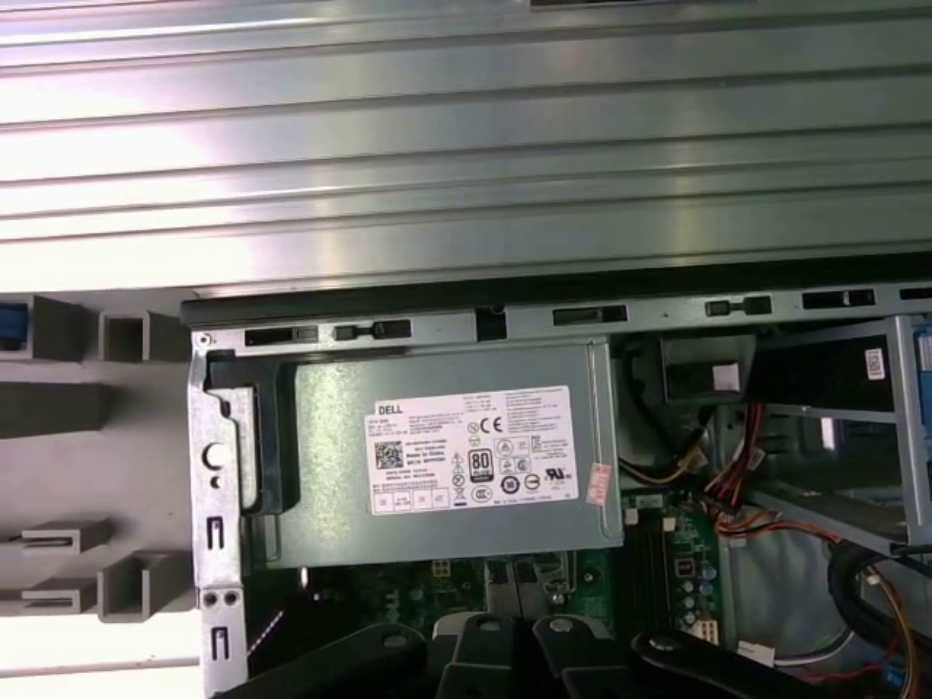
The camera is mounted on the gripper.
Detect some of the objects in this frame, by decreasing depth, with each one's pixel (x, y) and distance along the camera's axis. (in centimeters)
1. black cable: [635, 389], 36.4 cm
2. green circuit board: [686, 558], 35.0 cm
3. orange wire bundle: [727, 485], 31.5 cm
4. black cable: [848, 561], 29.5 cm
5. metal drive bay: [506, 447], 21.6 cm

